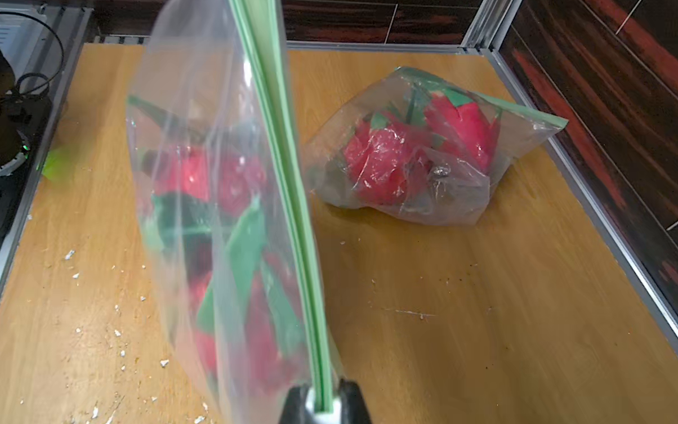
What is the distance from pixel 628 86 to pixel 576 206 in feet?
0.525

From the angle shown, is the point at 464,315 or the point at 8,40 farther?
the point at 8,40

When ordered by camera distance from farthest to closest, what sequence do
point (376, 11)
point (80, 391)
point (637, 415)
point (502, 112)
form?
point (376, 11), point (502, 112), point (637, 415), point (80, 391)

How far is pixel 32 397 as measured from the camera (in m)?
0.309

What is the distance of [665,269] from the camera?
0.509m

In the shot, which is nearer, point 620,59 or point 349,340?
point 349,340

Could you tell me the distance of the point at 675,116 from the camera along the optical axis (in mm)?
478

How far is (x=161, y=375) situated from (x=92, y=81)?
40.5 centimetres

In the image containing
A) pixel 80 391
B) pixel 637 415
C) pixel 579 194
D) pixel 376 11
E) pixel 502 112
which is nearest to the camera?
pixel 80 391

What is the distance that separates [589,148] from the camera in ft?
1.950

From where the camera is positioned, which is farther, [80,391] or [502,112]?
[502,112]

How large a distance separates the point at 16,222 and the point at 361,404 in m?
0.459

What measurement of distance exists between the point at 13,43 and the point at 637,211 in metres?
0.906

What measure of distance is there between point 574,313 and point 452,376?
6.96 inches

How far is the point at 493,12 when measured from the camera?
2.351ft

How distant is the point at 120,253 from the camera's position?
38.8 cm

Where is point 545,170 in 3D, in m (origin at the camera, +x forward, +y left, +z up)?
(0.586, -0.303, 0.059)

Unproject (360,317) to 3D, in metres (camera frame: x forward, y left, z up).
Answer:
(0.405, -0.021, -0.102)

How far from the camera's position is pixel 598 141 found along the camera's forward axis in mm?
578

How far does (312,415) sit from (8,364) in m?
0.376

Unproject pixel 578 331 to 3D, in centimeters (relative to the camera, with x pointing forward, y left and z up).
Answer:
(44.9, -26.2, -12.2)

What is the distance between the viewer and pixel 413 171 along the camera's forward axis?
387 mm

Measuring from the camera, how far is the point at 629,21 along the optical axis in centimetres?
51.7
